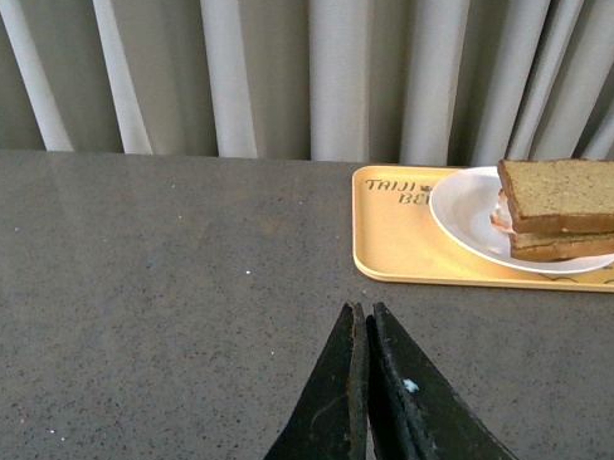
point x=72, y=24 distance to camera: 63 centimeters
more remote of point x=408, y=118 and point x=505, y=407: point x=408, y=118
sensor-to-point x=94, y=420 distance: 36 centimeters
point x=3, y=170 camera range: 69 centimeters
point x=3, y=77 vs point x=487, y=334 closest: point x=487, y=334
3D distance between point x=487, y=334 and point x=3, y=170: 65 centimeters
